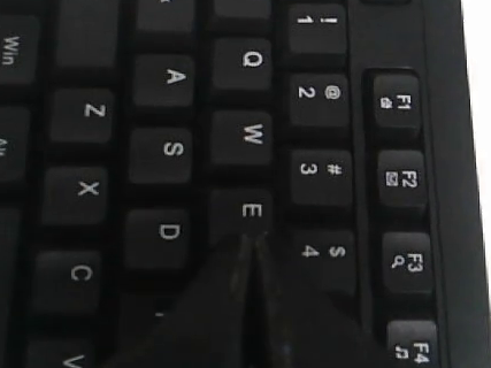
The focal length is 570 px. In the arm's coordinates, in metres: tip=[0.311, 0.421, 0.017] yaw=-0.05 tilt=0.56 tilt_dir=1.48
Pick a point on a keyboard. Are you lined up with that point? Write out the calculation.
Keyboard: at (135, 93)
Spot straight below the gripper: (250, 302)
Gap right in the picture ≈ -0.027 m
Gap up in the picture ≈ 0.048 m
Picture right, in the arm's axes = (cos(yaw), sin(yaw)) = (cos(-0.05), sin(-0.05)) = (0.999, -0.050)
Picture up, in the arm's axes = (-sin(yaw), cos(yaw)) = (0.050, 0.999)
Move = gap right × picture right + gap up × picture up = -0.027 × (0.999, -0.050) + 0.048 × (0.050, 0.999) = (-0.025, 0.049) m
Goal = tip + move = (0.311, 0.421) + (-0.025, 0.049) = (0.286, 0.470) m
Length of the move = √((-0.025)² + 0.049²) = 0.055 m
Lined up (within 0.02 m)? 0.055 ≥ 0.02, so no
